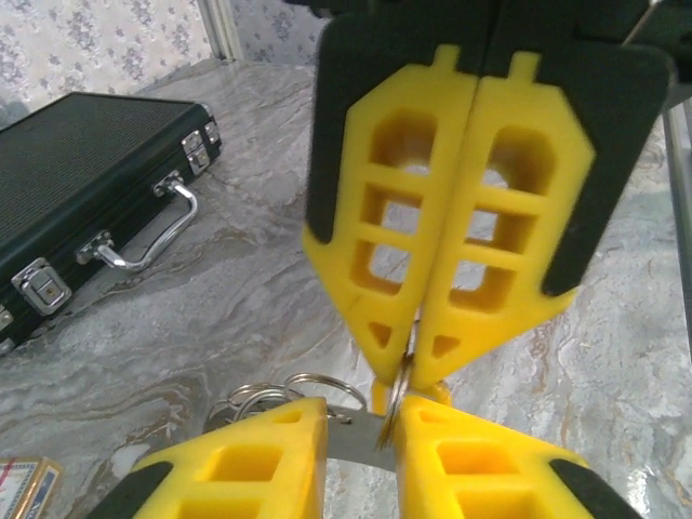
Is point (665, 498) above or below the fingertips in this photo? Below.
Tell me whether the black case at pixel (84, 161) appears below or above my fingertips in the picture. Above.
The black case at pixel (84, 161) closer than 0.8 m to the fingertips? Yes.
